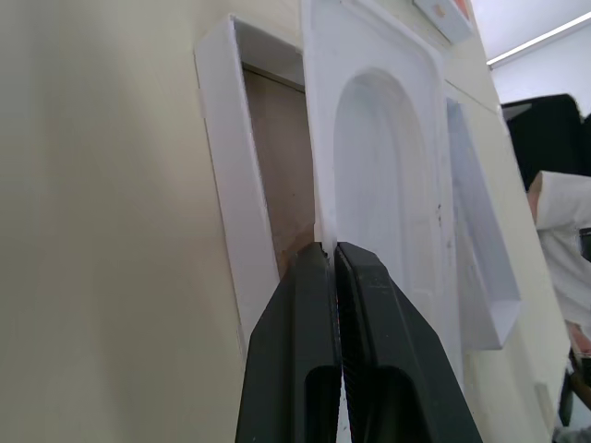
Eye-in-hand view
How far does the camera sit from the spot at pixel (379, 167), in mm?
approx. 155 millimetres
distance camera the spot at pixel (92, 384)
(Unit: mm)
approx. 88 millimetres
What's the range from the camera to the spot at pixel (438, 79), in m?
approx. 0.186 metres
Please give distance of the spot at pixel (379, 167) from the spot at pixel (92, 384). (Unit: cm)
approx. 12.5 centimetres
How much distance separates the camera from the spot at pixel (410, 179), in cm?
approx. 16.2 centimetres
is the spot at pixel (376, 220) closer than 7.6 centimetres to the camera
nope
